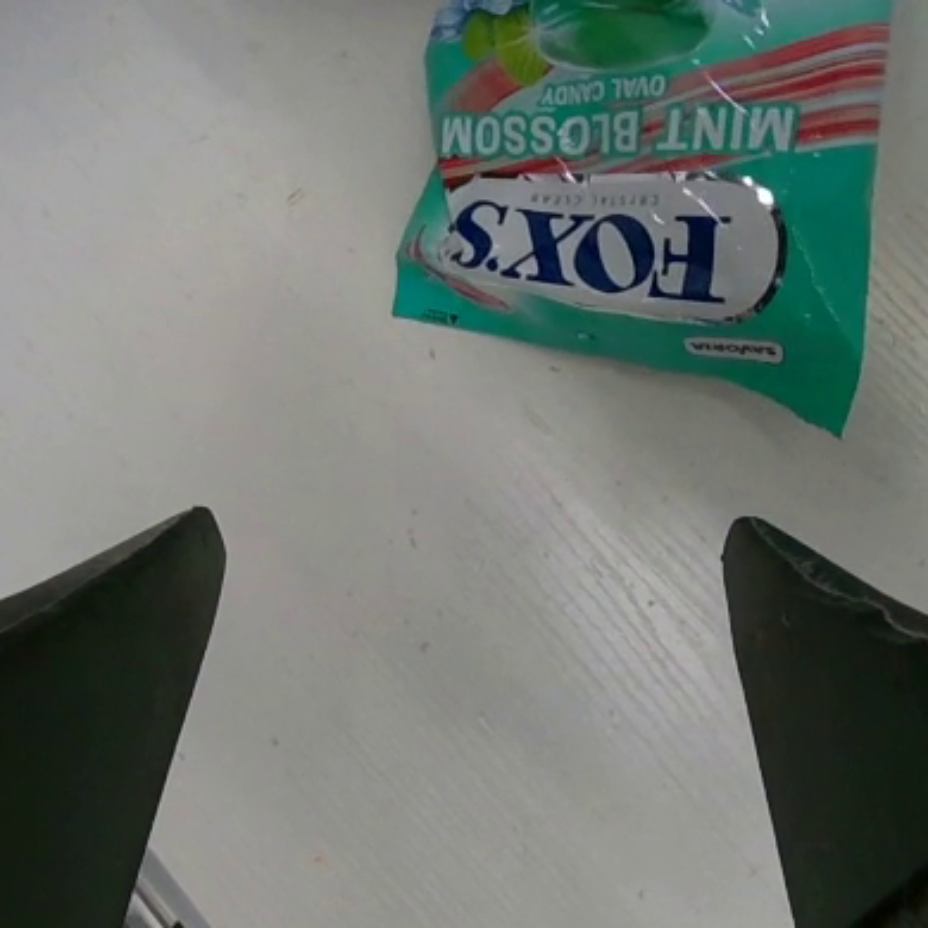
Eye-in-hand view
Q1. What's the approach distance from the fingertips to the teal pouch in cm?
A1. ~12.8 cm

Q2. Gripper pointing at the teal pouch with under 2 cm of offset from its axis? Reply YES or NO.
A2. NO

